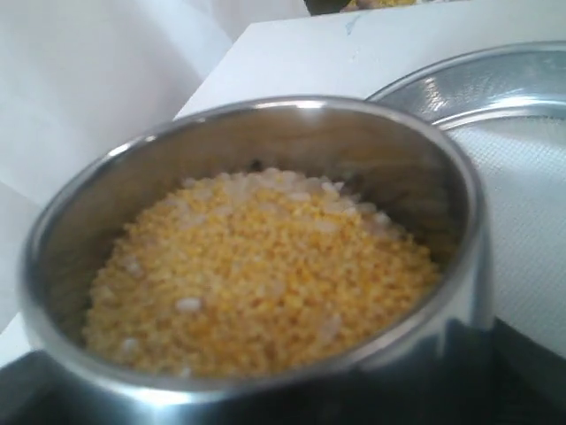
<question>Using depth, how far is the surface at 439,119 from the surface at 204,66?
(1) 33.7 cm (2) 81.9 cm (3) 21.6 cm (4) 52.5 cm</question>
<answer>(1) 33.7 cm</answer>
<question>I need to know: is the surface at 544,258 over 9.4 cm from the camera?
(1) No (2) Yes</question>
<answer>(2) Yes</answer>
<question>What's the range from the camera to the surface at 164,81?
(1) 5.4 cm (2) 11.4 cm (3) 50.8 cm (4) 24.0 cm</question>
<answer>(3) 50.8 cm</answer>
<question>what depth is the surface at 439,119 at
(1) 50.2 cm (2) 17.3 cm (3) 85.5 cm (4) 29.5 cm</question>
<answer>(4) 29.5 cm</answer>
